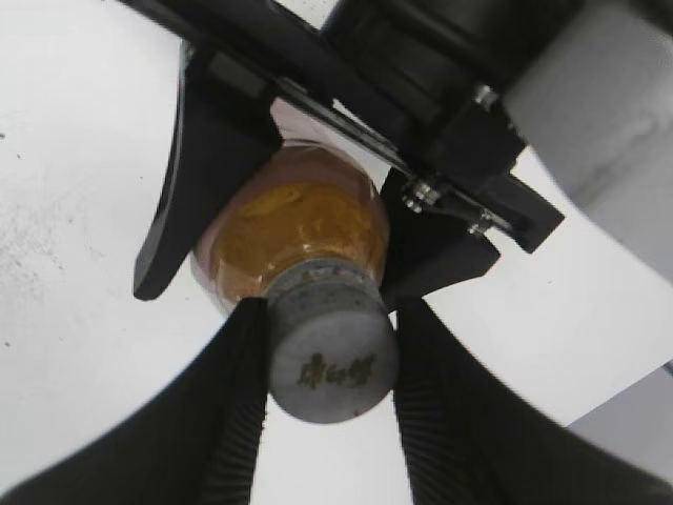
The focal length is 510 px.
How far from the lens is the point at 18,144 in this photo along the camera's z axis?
279 millimetres

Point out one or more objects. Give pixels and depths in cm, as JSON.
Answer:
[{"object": "grey cap", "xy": [333, 362], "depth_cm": 10.3}]

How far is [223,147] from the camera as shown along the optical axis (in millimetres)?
116

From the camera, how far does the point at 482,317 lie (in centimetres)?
40.8

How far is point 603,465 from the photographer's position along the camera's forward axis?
0.203 ft

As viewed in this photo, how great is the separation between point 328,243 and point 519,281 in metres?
0.308

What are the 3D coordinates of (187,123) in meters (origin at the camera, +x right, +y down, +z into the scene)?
(-0.032, -0.023, 0.111)

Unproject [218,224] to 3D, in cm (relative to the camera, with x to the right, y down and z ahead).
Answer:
(-3.1, -0.2, 13.4)

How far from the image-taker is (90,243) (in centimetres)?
31.1

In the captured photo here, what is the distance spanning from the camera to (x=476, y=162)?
11.2 cm

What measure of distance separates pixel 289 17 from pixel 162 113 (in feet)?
0.661

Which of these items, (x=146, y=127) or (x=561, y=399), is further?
(x=561, y=399)

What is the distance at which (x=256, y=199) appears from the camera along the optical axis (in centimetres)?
13.1

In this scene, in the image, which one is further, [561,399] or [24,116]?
[561,399]

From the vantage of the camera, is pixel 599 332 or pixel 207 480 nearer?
pixel 207 480

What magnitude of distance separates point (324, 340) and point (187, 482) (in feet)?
0.149

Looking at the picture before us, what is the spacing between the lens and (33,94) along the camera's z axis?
0.888 ft

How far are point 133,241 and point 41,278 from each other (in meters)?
0.058
